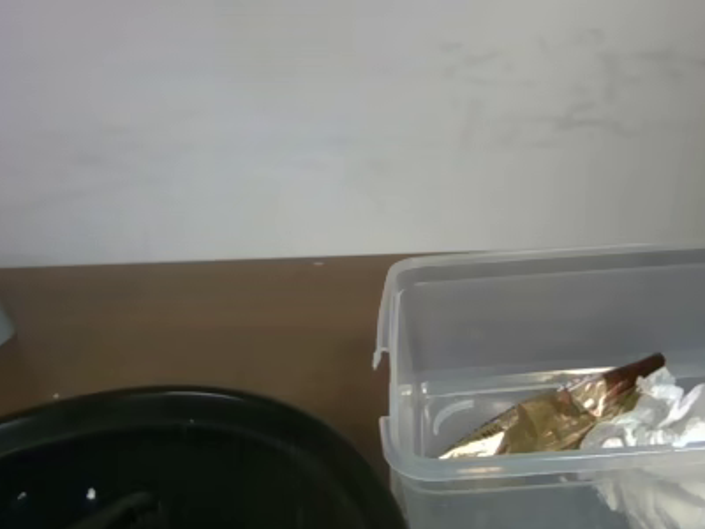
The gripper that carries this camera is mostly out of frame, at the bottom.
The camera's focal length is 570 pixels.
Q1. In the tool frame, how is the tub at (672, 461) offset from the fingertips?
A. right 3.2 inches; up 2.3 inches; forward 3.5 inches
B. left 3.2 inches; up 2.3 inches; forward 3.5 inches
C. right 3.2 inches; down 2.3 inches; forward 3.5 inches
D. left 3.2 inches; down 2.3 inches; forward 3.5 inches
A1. C.

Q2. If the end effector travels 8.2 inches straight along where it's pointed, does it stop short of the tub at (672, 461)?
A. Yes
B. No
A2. B.

